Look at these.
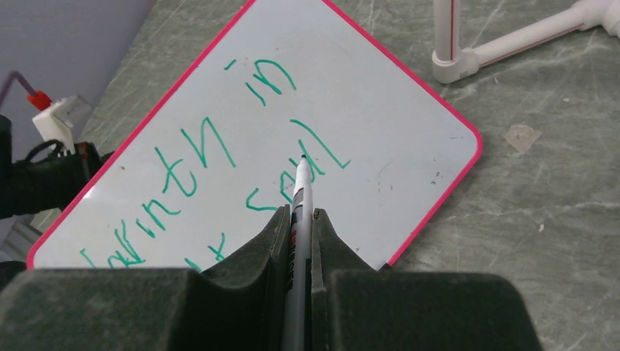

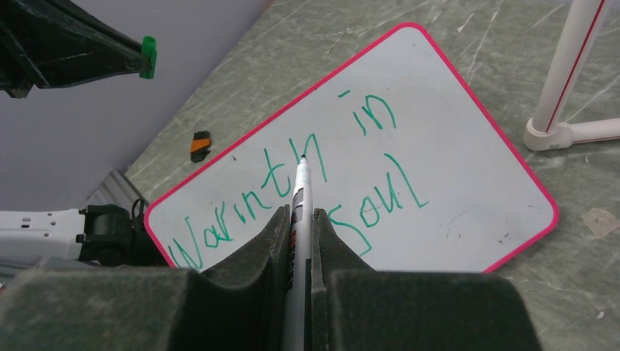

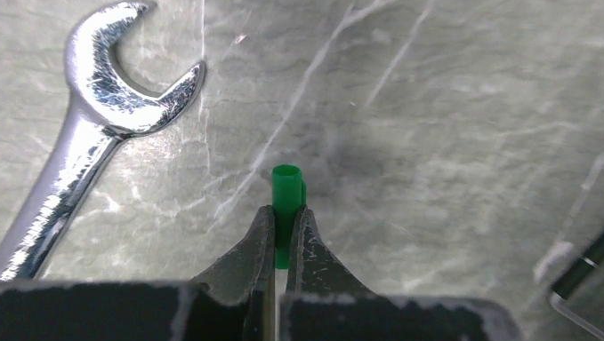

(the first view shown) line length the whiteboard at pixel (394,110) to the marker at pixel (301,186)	22 centimetres
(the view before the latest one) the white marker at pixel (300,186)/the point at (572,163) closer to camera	The white marker at pixel (300,186)
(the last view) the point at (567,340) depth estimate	26 centimetres
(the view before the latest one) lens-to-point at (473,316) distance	3 centimetres
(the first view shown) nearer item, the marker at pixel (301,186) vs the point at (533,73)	The marker at pixel (301,186)
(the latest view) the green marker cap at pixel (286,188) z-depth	14 centimetres
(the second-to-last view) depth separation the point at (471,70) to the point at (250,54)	25 centimetres
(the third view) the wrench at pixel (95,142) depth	16 centimetres
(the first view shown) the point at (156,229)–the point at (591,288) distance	43 centimetres
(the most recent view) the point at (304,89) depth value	17 centimetres
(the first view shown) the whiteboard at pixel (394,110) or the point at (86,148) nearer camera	The whiteboard at pixel (394,110)
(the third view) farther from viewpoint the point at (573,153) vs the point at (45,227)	The point at (573,153)
